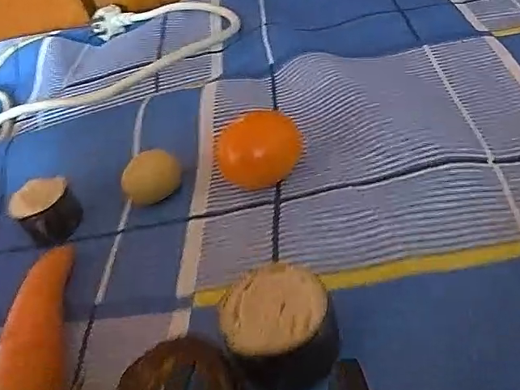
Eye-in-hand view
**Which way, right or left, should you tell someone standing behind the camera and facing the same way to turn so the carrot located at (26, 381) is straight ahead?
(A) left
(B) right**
(A) left

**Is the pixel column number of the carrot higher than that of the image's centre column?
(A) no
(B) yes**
(A) no

